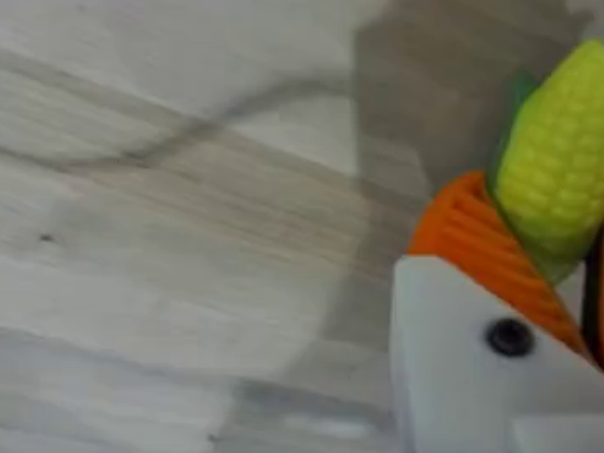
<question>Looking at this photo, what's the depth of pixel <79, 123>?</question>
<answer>20.7 cm</answer>
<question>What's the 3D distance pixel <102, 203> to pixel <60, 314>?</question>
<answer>6.1 cm</answer>
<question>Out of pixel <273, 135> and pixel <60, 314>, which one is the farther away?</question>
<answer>pixel <60, 314></answer>
